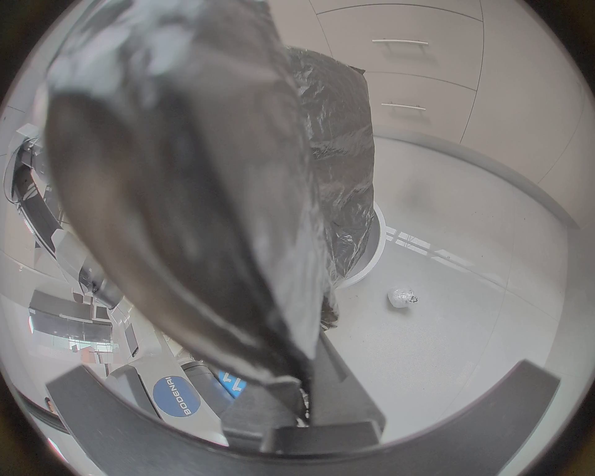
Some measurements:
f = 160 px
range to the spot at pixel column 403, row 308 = 41 centimeters
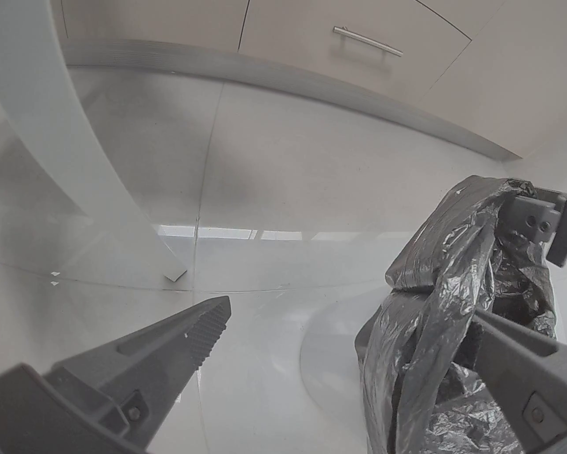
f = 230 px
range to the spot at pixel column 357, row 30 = 31 centimeters
